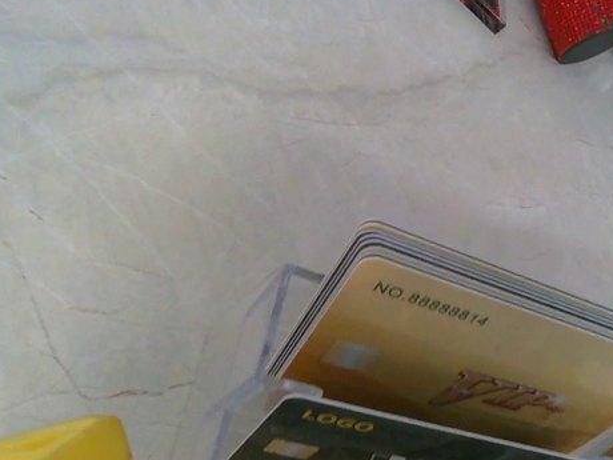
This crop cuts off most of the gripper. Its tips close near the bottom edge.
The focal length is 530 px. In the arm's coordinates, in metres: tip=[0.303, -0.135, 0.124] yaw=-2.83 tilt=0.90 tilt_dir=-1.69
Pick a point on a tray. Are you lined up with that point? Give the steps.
Tray: at (272, 314)
Where the gripper would land if it went straight down: (247, 438)
Error right in the image ≈ 0.006 m
Error up in the image ≈ 0.044 m
Image right, in the arm's axes = (cos(yaw), sin(yaw)) = (cos(-2.83), sin(-2.83)) = (-0.952, -0.307)
Image up, in the arm's axes = (-sin(yaw), cos(yaw)) = (0.307, -0.952)
Move = error right · image right + error up · image up = 0.006 · (-0.952, -0.307) + 0.044 · (0.307, -0.952) = (0.008, -0.044) m
Goal = tip + move = (0.303, -0.135) + (0.008, -0.044) = (0.311, -0.179) m
Distance to move = √(0.008² + (-0.044)²) = 0.045 m
Lined up (within 0.02 m)? 0.045 ≥ 0.02, so no
